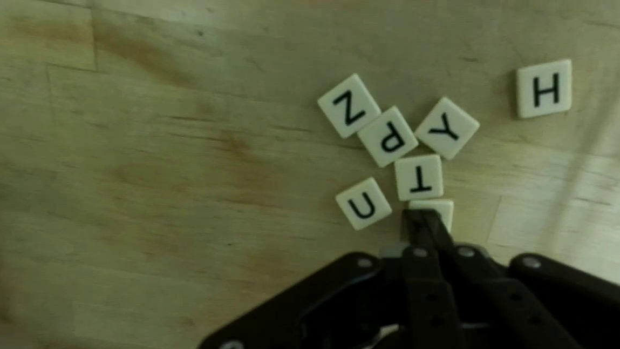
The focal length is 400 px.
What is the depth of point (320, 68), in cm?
15.2
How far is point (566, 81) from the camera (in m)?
0.146
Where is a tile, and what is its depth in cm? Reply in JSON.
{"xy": [545, 77], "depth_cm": 14.6}
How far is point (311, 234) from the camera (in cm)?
18.0
